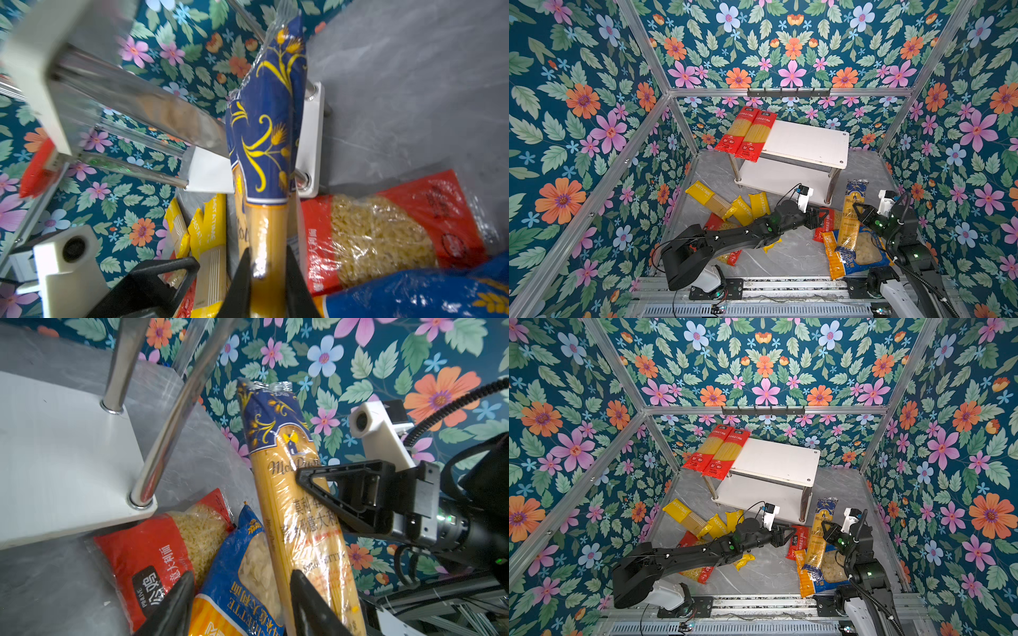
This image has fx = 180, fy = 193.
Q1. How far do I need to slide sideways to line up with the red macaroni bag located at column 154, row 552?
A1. 10.9cm to the left.

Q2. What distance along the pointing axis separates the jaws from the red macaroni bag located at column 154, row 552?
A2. Approx. 9.9cm.

